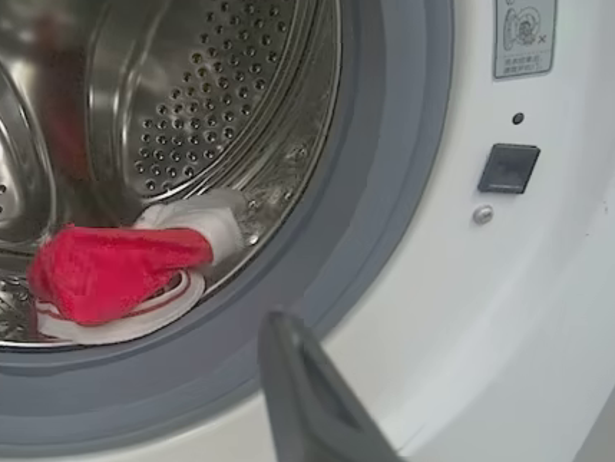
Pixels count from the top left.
Between point 437,332 and point 420,104, the lens is nearest to point 420,104.
Measured from the camera, point 496,88 is 303 millimeters away.
In terms of distance to the camera, between point 382,380 and point 488,114 the larger belongs to point 382,380.
The distance of point 437,332 from point 420,104 is about 120 millimeters.
Point 5,393 lies at a distance from point 488,114 of about 254 millimeters.
